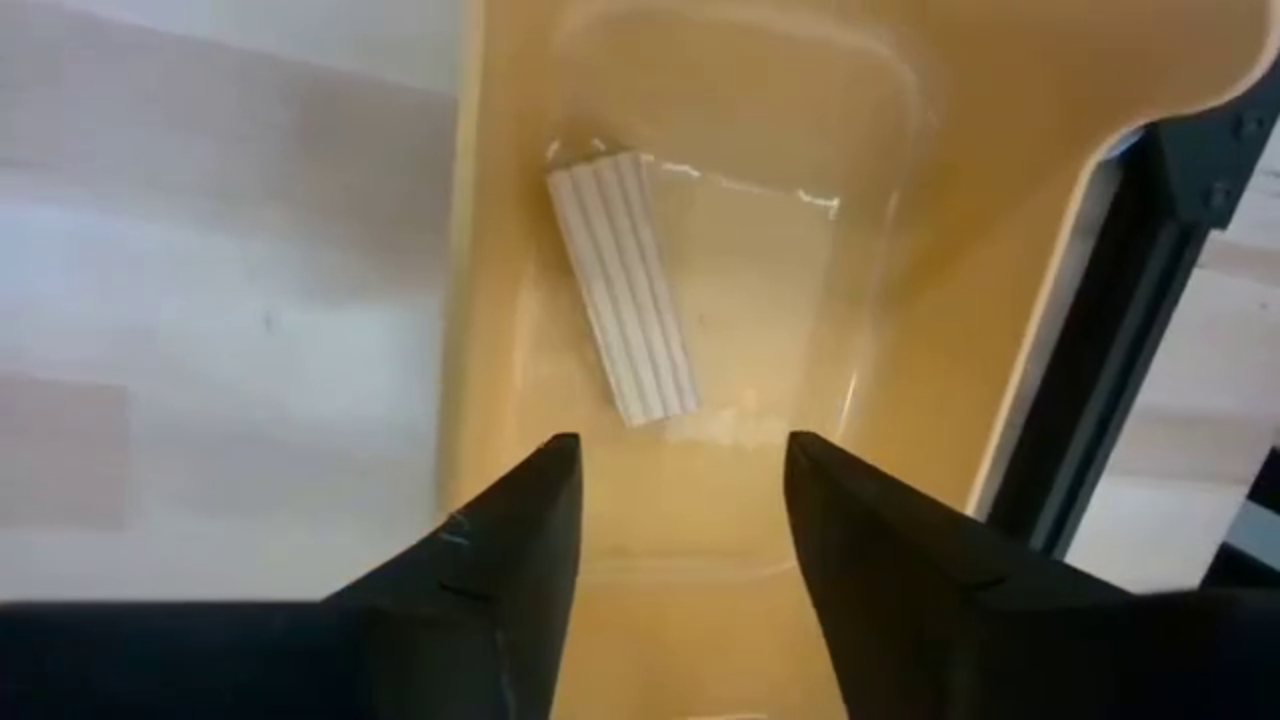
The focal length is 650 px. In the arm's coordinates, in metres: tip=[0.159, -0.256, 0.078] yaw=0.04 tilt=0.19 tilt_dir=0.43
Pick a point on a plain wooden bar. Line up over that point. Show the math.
Plain wooden bar: pixel (623, 295)
Spot straight below the gripper: (631, 351)
Offset right in the picture ≈ -0.003 m
Offset up in the picture ≈ 0.015 m
Picture right, in the arm's axes = (cos(yaw), sin(yaw)) = (cos(0.04), sin(0.04)) = (0.999, 0.040)
Picture up, in the arm's axes = (-sin(yaw), cos(yaw)) = (-0.040, 0.999)
Move = offset right * picture right + offset up * picture up = -0.003 * (0.999, 0.040) + 0.015 * (-0.040, 0.999) = (-0.004, 0.015) m
New position = tip + move = (0.159, -0.256) + (-0.004, 0.015) = (0.155, -0.241) m
Distance to move = sqrt((-0.004)^2 + 0.015^2) = 0.016 m
Lined up before moving (within 0.02 m)? 0.016 < 0.02, so yes
